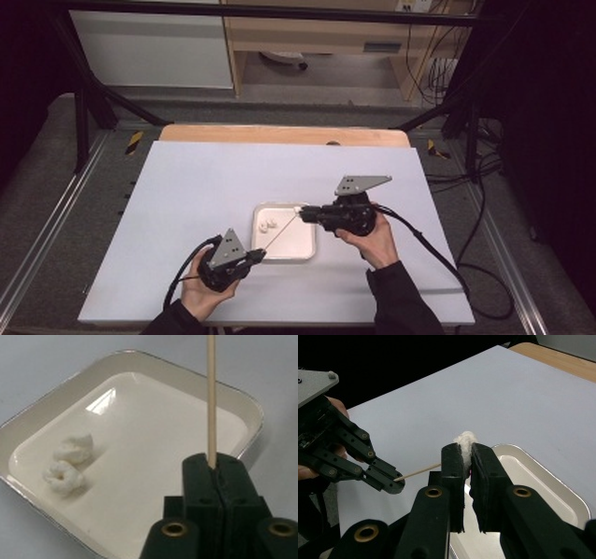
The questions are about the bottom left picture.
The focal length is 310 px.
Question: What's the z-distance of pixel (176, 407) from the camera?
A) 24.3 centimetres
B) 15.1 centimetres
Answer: A) 24.3 centimetres

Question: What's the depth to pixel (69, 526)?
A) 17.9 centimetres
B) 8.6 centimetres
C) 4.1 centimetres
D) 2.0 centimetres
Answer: A) 17.9 centimetres

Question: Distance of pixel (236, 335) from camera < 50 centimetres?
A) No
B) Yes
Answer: B) Yes

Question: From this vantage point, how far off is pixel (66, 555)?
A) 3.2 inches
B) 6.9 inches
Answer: B) 6.9 inches

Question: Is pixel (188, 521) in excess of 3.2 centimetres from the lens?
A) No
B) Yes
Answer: B) Yes

